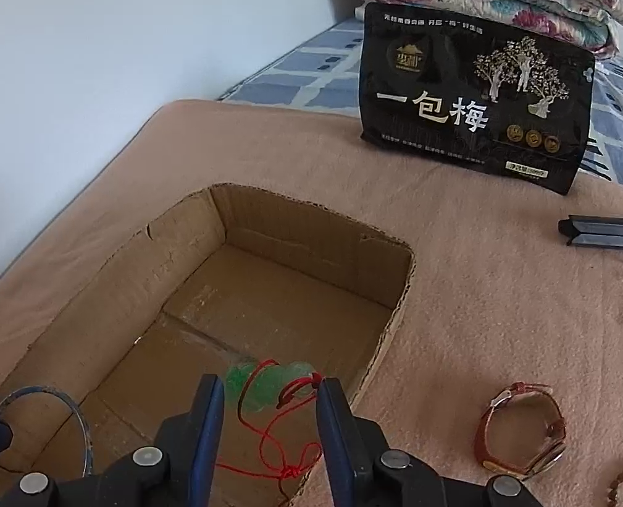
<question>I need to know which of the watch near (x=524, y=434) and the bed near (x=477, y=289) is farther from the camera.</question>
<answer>The bed.</answer>
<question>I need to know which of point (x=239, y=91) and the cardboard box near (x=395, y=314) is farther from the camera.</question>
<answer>Point (x=239, y=91).</answer>
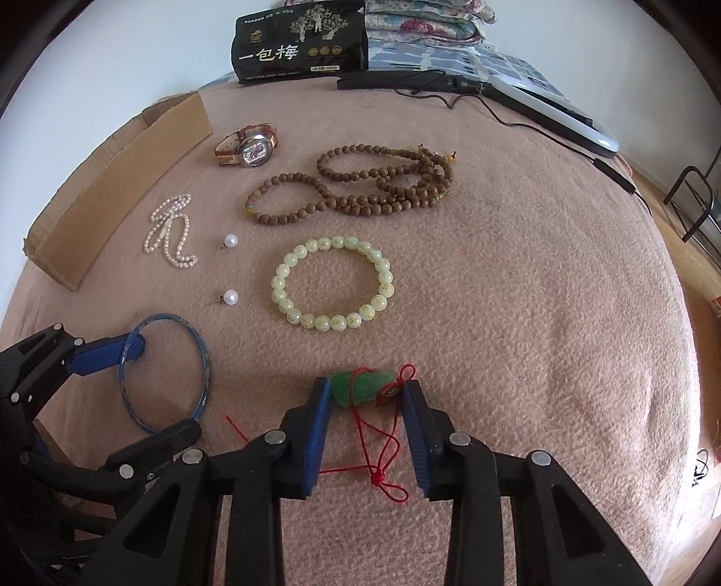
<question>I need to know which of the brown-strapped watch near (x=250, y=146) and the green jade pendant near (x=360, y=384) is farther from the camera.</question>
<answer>The brown-strapped watch.</answer>
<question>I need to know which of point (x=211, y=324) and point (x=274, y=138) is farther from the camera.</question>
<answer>Point (x=274, y=138).</answer>
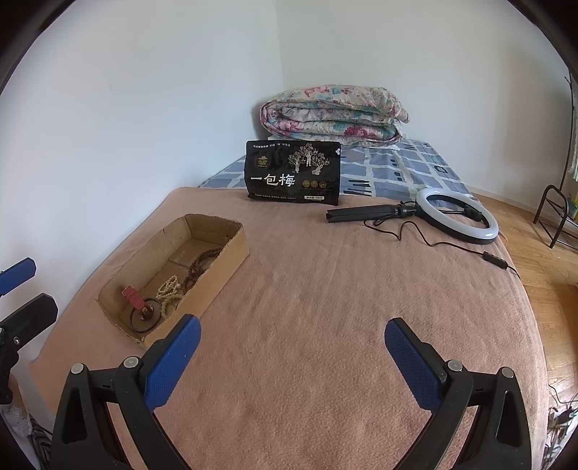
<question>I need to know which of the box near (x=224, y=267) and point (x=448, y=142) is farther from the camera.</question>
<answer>Point (x=448, y=142).</answer>
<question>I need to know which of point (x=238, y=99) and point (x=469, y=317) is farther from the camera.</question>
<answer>Point (x=238, y=99).</answer>
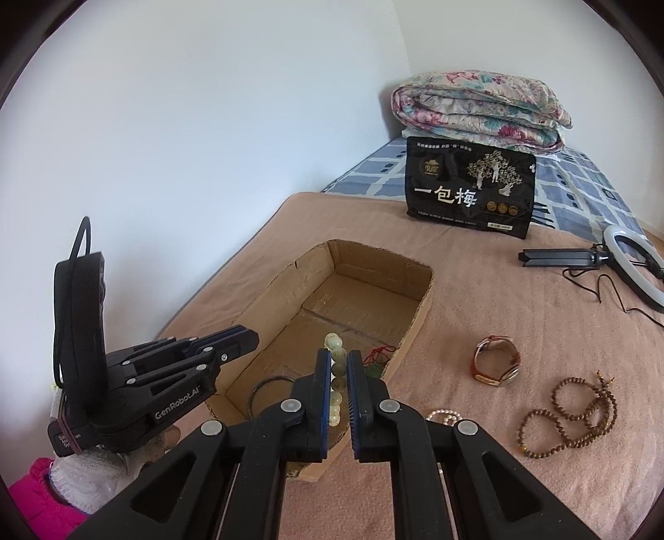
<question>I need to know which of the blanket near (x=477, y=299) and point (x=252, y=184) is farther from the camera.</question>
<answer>Point (x=252, y=184).</answer>
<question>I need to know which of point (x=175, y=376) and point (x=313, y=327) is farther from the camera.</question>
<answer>Point (x=313, y=327).</answer>
